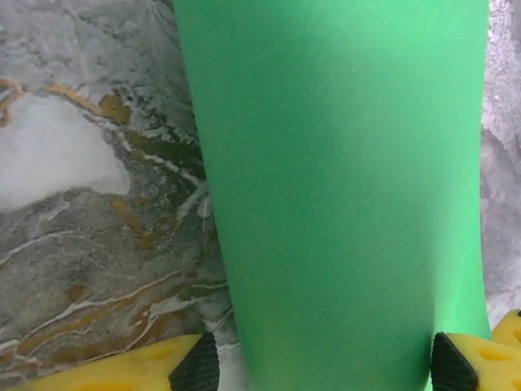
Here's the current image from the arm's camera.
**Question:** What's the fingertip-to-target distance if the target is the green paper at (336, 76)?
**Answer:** 6.2 centimeters

